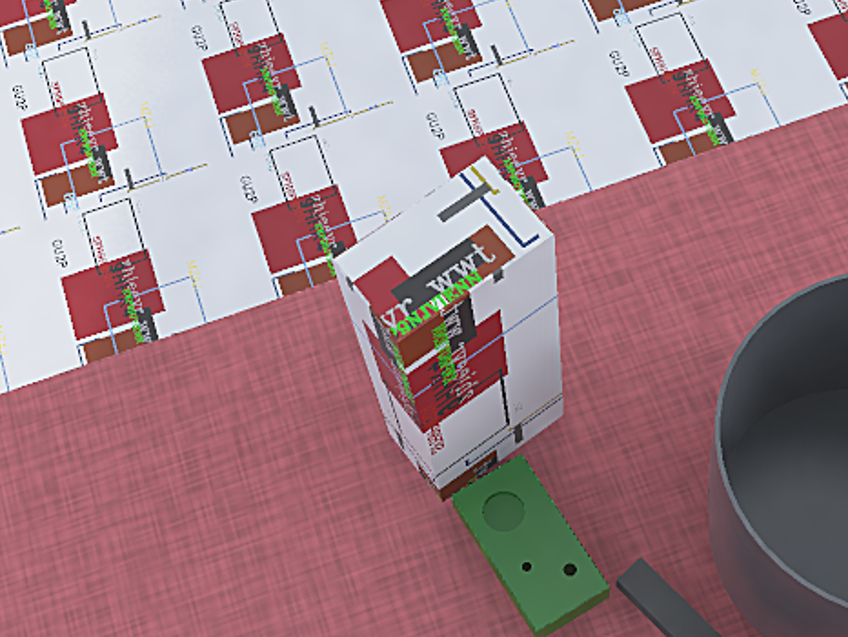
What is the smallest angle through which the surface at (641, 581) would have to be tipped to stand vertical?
90 degrees

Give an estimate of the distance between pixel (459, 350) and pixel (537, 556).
12.5cm

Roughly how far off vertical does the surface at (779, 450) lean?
90 degrees

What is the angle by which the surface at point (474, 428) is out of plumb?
0 degrees

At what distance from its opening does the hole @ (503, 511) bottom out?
0.4cm

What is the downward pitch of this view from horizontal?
64 degrees

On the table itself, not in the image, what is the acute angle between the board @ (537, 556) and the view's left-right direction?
60 degrees

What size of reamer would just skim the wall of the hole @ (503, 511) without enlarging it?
1.8cm

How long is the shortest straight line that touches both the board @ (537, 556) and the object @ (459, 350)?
0.5cm

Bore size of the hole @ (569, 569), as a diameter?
0.5cm

